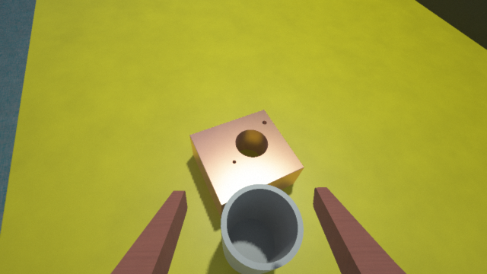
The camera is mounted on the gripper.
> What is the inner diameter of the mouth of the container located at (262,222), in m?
Approx. 0.052 metres.
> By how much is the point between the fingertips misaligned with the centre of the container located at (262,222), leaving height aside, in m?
Approx. 0.017 metres.
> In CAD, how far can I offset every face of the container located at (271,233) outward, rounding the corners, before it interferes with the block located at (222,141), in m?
Approx. 0.006 metres.
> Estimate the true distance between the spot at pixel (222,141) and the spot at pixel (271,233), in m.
Approx. 0.107 metres.
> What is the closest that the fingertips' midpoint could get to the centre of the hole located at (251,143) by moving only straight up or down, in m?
Approx. 0.099 metres.
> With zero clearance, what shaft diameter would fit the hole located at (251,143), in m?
Approx. 0.036 metres.
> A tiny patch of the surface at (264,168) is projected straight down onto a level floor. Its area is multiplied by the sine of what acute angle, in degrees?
Approx. 90 deg.
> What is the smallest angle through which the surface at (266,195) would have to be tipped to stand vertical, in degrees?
Approx. 1 deg.
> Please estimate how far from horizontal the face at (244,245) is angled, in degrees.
Approx. 0 deg.
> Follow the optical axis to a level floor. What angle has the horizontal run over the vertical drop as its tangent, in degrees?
Approx. 34 deg.
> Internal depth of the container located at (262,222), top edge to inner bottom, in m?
Approx. 0.078 metres.
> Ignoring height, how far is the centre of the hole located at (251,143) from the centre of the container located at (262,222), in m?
Approx. 0.094 metres.
